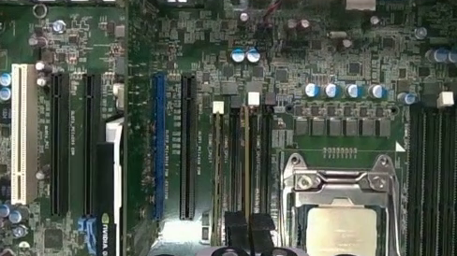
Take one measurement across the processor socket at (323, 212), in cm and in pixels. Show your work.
True size ~ 7.4 cm
Edge pixels: (281, 212), (400, 213)
Apparent size = sqrt((400 - 281)**2 + (213 - 212)**2) = 119 px
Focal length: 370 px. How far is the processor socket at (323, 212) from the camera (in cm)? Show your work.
Distance from the camera = focal length * true size / apparent size = 370 * 7.4 / 119 = 23.0 cm
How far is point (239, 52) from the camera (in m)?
0.227
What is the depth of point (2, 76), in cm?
22.9
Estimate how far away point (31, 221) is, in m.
0.237
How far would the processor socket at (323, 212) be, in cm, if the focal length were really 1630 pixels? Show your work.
Distance from the camera = focal length * true size / apparent size = 1630 * 7.4 / 119 = 101.4 cm
